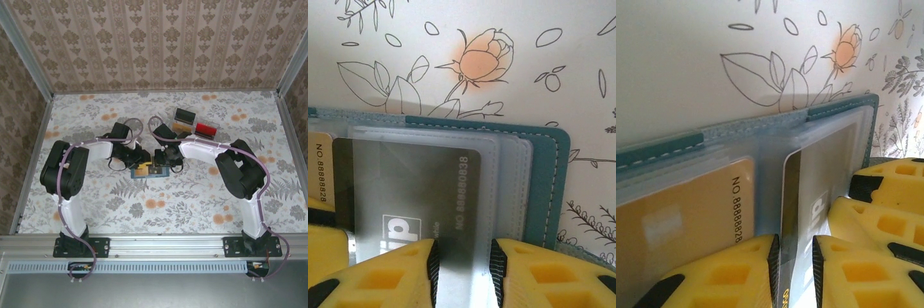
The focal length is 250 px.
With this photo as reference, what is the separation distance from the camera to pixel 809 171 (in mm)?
92

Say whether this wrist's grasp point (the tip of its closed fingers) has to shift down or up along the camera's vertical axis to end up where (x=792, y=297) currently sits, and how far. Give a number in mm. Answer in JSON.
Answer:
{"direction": "down", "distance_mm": 35}

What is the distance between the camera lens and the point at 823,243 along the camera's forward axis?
3.09 inches

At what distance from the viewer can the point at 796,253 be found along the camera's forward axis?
10.6 cm

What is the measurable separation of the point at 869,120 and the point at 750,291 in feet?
0.324

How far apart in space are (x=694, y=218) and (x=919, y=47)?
164 millimetres

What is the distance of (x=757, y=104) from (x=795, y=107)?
0.060 feet

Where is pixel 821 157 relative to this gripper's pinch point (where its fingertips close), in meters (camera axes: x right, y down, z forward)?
(0.010, -0.033, 0.003)

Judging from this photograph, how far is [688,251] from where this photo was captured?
7.0cm

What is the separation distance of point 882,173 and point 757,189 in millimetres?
76

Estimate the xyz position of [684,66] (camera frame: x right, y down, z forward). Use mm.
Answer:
(-21, -21, 62)

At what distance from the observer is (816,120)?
0.310 ft

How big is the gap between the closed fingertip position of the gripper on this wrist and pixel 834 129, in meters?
0.047

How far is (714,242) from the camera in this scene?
0.247ft

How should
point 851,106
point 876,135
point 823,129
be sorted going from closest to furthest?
point 823,129, point 851,106, point 876,135

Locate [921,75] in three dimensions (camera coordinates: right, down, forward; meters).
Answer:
(0.108, -0.056, 0.168)

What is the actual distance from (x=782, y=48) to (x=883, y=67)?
76mm

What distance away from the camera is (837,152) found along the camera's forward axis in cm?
10.5

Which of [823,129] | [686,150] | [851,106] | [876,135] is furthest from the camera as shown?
[876,135]

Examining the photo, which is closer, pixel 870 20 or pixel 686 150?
pixel 686 150

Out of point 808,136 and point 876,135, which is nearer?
point 808,136

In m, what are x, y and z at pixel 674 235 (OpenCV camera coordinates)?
(-0.024, 0.020, 0.064)

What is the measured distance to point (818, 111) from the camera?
0.322 feet

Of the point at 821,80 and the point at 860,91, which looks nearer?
the point at 821,80

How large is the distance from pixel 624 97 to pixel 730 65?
28 mm

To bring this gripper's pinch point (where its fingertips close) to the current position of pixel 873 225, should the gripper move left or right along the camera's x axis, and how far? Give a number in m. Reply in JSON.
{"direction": "right", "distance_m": 0.030}

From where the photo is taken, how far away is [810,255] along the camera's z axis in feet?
0.387
